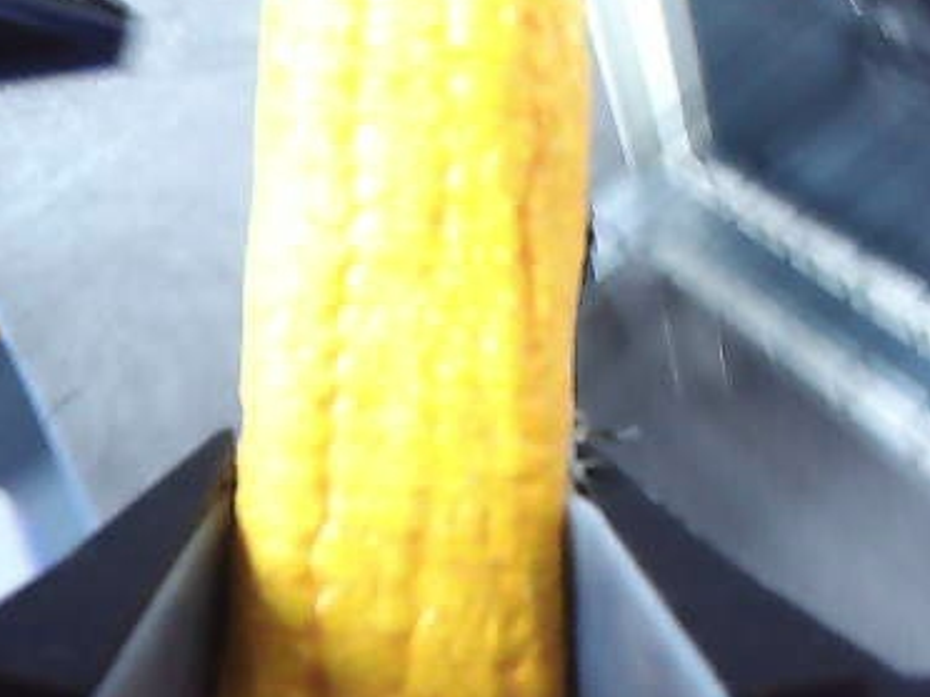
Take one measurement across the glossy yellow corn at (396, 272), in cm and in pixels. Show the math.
Real size ~ 3.2 cm
Opposite edges: (245, 262), (582, 286)
Size in pixels = sqrt((582 - 245)**2 + (286 - 262)**2) = 338 px
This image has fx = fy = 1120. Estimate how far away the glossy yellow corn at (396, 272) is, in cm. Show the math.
Depth = focal length * real size / size in pixels = 1120 * 3.2 / 338 = 10.6 cm
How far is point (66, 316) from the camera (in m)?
0.547
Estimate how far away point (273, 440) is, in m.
0.102
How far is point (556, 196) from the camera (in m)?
0.105
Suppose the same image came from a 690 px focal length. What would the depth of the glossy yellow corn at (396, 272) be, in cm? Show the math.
Depth = focal length * real size / size in pixels = 690 * 3.2 / 338 = 6.5 cm
